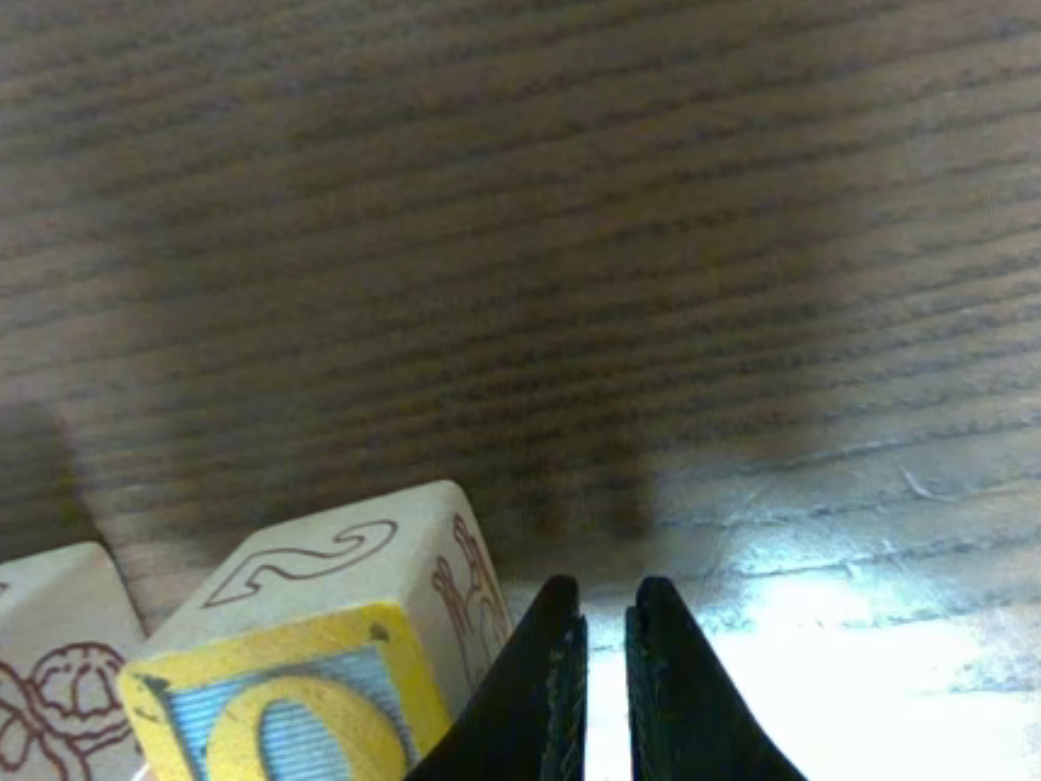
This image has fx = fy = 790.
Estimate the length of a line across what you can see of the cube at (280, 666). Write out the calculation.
Physical span ≈ 4.1 cm
Opposite edges: (127, 707), (502, 607)
Span in the image = sqrt((502 - 127)^2 + (707 - 607)^2) = 388 px
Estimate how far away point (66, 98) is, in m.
0.093
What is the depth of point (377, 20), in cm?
9.1
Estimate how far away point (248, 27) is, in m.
0.091
